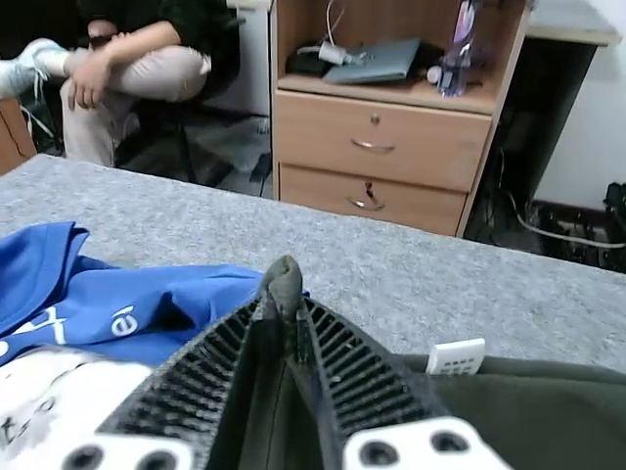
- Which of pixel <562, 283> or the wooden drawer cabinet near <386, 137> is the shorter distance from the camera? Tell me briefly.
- Pixel <562, 283>, by the look of it.
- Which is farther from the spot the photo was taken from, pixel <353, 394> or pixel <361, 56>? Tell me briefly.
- Farther: pixel <361, 56>
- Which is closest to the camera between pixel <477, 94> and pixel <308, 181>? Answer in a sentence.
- The nearer one is pixel <477, 94>.
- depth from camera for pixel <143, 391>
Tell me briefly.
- Somewhere near 8.9 centimeters.
